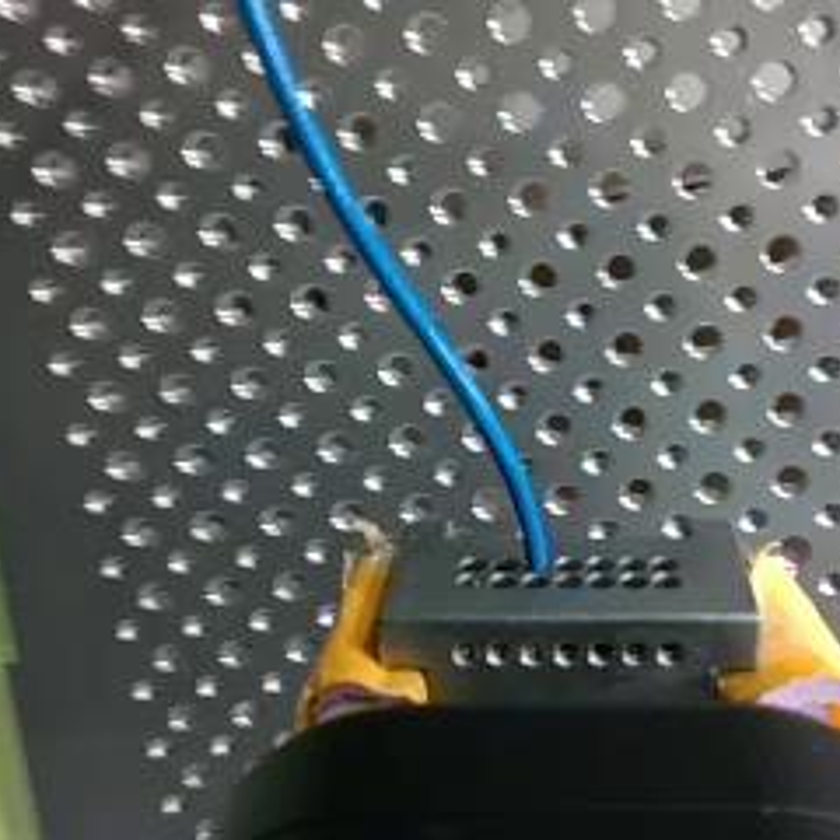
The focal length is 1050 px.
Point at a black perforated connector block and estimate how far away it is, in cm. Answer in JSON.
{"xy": [621, 628], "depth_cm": 12.6}
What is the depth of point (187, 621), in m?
0.307
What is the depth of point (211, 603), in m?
0.304
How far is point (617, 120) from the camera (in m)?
0.253
